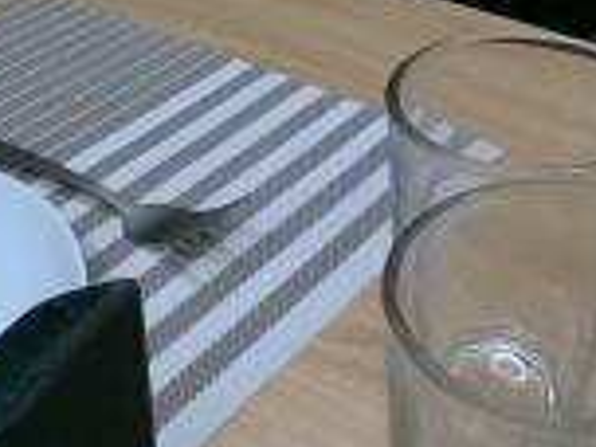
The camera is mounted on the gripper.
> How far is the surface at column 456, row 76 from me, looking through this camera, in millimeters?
About 212 mm.
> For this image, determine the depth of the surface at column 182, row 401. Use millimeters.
About 268 mm.
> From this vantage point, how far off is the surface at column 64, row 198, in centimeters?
About 35.8 cm.
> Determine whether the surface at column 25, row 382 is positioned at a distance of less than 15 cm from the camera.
Yes.
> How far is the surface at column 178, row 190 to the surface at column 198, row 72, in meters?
About 0.097 m.
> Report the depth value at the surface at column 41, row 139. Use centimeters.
About 39.5 cm.
